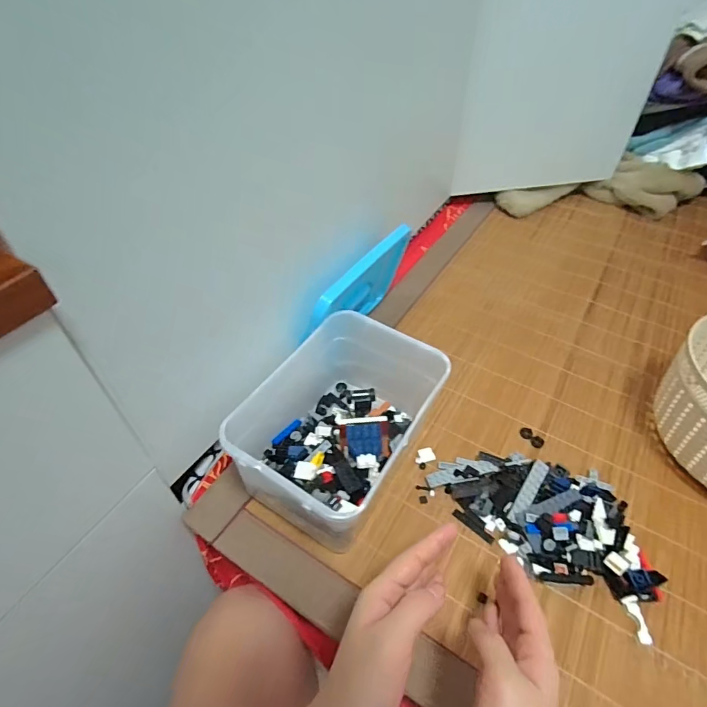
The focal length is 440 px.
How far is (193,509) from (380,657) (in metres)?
0.276

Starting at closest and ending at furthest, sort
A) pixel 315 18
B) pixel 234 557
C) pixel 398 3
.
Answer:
pixel 234 557 < pixel 315 18 < pixel 398 3

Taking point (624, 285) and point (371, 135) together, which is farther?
point (624, 285)

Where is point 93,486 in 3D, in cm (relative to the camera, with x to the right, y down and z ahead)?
(-20.6, 10.5, 34.6)

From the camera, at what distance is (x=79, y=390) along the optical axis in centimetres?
30.0

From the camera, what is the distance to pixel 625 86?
100.4cm

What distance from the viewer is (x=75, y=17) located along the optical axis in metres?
0.278

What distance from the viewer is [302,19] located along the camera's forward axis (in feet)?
1.620

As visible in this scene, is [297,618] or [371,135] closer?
[297,618]

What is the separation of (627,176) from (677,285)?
0.983ft

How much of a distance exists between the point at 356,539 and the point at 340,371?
8.43 inches

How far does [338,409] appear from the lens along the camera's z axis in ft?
1.748

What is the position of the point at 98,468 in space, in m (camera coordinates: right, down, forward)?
(-0.201, 0.090, 0.344)

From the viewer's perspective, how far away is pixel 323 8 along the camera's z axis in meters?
0.512

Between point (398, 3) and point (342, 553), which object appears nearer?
point (342, 553)

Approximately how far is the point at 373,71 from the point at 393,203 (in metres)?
0.194

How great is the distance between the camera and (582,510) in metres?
0.455

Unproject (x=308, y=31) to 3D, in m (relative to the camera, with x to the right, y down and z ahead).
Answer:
(-0.052, -0.373, 0.505)

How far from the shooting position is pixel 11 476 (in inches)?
11.00

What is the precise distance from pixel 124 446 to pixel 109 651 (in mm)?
247

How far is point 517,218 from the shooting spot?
2.957ft

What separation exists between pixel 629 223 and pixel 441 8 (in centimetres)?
54.7

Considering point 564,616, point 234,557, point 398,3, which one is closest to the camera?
point 564,616
